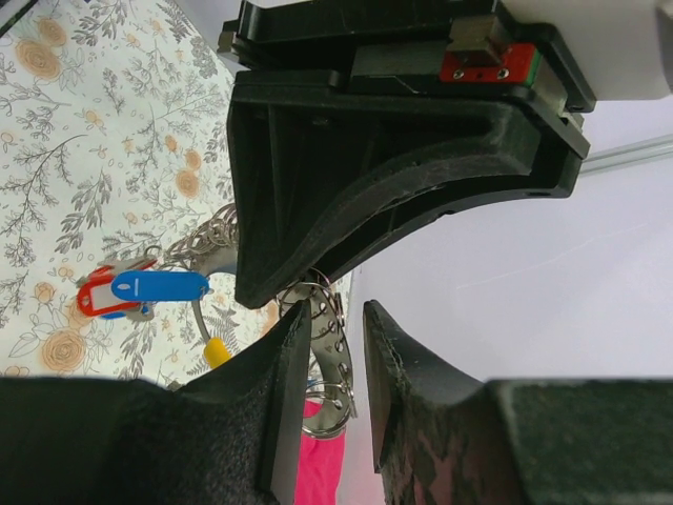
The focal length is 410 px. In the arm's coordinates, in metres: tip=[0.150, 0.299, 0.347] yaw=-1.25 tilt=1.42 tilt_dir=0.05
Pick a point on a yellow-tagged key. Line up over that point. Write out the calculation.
Yellow-tagged key: at (216, 352)
Where the gripper would land: (325, 310)
Gap right in the image ≈ 0.036 m (measured parallel to the ground, though from here the point appears left of the landing spot)
Gap up in the image ≈ -0.003 m
Image right, in the arm's axes = (cos(yaw), sin(yaw)) = (cos(-1.25), sin(-1.25)) = (0.315, -0.949)
Image up, in the arm's axes = (-sin(yaw), cos(yaw)) = (0.949, 0.315)
Move = gap right * image right + gap up * image up = 0.036 * (0.315, -0.949) + (-0.003) * (0.949, 0.315) = (0.008, -0.035) m
Target = tip + move = (0.150, 0.299) + (0.008, -0.035) = (0.158, 0.264) m
Distance to move = sqrt(0.008^2 + (-0.035)^2) = 0.036 m
Lined up to begin with (within 0.02 m)? 0.036 >= 0.02, so no
